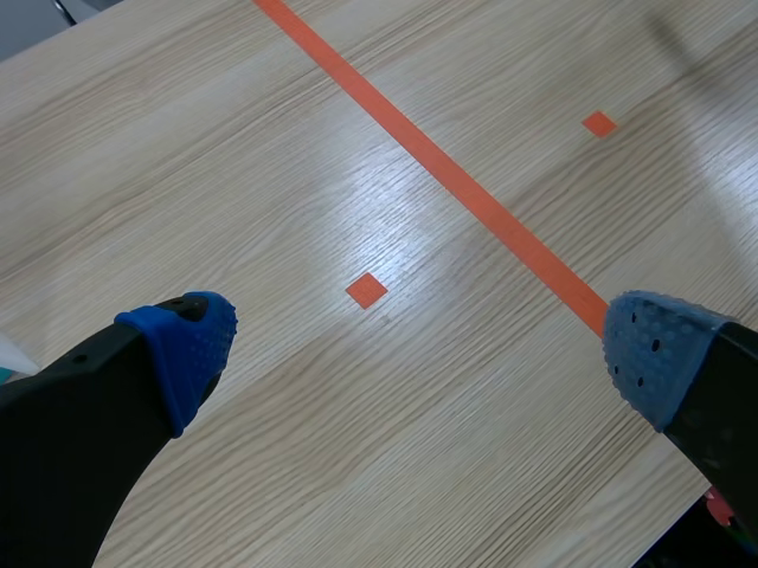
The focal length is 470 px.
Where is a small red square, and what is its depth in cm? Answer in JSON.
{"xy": [367, 289], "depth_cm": 30.6}
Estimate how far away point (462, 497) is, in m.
0.25
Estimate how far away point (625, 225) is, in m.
0.31
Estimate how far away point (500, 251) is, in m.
0.31
